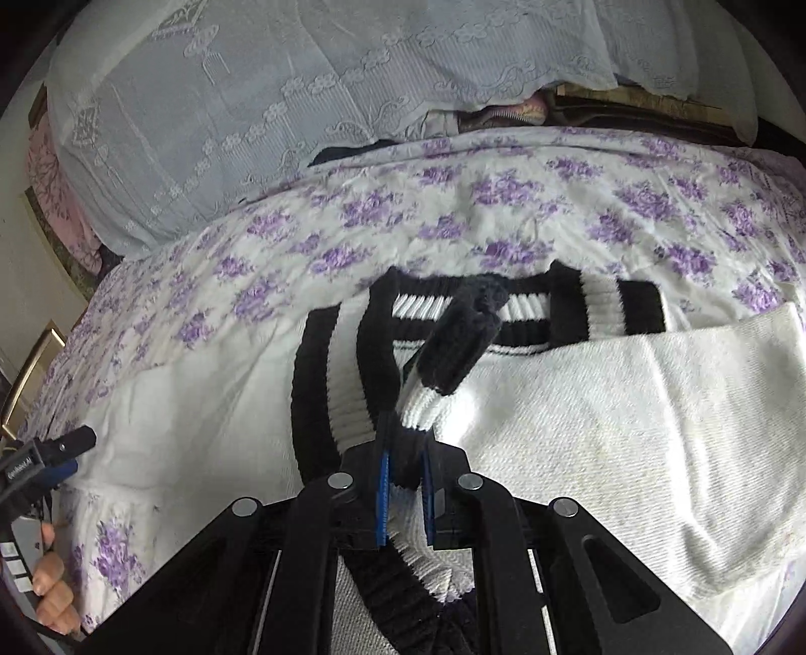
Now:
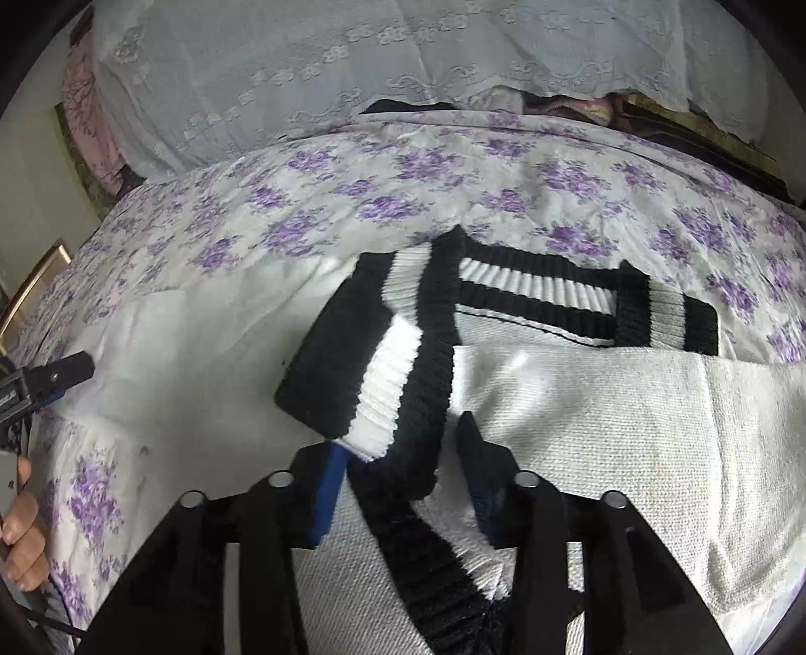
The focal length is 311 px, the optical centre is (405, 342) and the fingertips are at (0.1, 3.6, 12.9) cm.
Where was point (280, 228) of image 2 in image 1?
[245, 296]
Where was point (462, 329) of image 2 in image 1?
[401, 364]
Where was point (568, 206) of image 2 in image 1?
[502, 219]
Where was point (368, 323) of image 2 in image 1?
[320, 376]
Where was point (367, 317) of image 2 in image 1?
[319, 370]
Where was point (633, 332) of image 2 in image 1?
[568, 330]
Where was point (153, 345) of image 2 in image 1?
[152, 418]
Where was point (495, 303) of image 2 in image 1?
[430, 333]
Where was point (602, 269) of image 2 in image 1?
[536, 274]
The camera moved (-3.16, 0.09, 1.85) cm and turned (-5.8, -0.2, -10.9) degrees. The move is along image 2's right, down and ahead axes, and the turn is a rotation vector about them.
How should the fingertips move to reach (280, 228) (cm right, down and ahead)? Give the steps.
Match in image 1: (245, 296)
Lens distortion: too large to triangulate
Estimated depth ≈ 26.9 cm
Right of the camera ≈ -12.1 cm
Down from the camera ≈ -11.0 cm
Offset = (right, down, depth) - fingertips = (-12.1, -11.0, 26.9) - (0.1, 3.6, 12.9) = (-12.2, -14.6, 14.0) cm
Between the fingers? no
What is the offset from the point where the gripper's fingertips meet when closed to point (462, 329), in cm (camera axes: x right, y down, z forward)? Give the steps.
Match in image 1: (401, 364)
Lens distortion: small
With the camera's turn undone = (401, 364) rotated by (5.8, 0.2, 10.9) degrees = (401, 332)
Parallax in x = 401 - 462 = -61 px
Pixels from centre = 401 - 405 = -4 px
Depth = (focal length × move right - pixels from centre × move ahead) / parallax = (311 × (-3.16) - (-4) × 1.85) / (-61) = (-982.76 - (-7.4)) / (-61) = -975.36 / (-61) = 16.0 cm
Right of the camera = (x - centre x) × depth / focal length = (462 - 405) × 16.0 / 311 = 2.9 cm
Down from the camera = (y - centre y) × depth / focal length = (329 - 342) × 16.0 / 311 = -0.7 cm
Offset = (right, down, depth) - fingertips = (2.9, -0.7, 16.0) - (0.1, 3.6, 12.9) = (2.8, -4.3, 3.1) cm
Between the fingers? no
